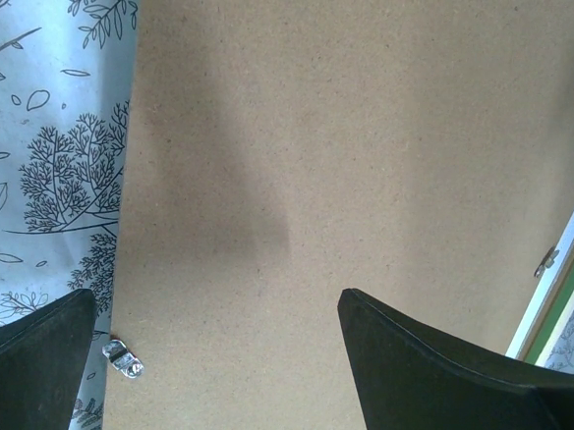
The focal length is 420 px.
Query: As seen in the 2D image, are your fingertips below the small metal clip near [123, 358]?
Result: No.
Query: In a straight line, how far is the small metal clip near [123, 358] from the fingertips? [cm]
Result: Estimated at 5cm.
